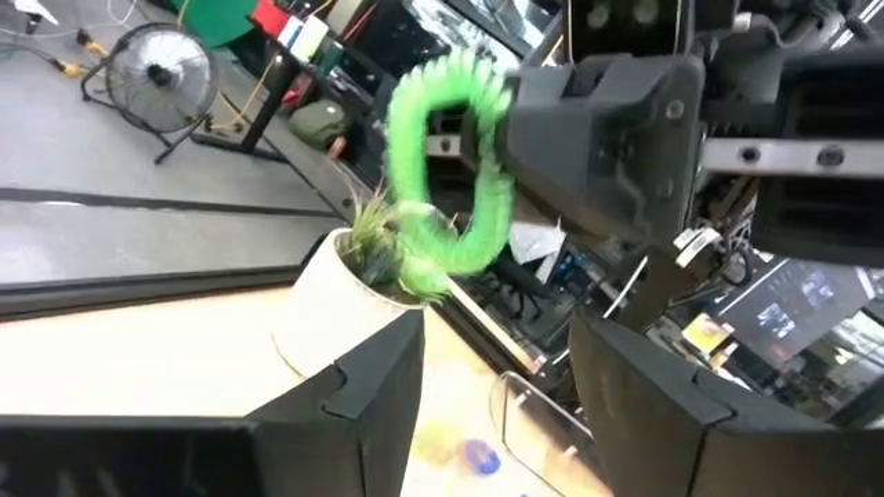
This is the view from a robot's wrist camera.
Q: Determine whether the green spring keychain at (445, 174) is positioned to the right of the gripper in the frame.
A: No.
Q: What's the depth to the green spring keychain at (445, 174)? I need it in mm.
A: Approximately 136 mm.
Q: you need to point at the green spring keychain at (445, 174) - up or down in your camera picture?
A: Up.
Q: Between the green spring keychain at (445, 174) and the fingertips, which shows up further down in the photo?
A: The fingertips.
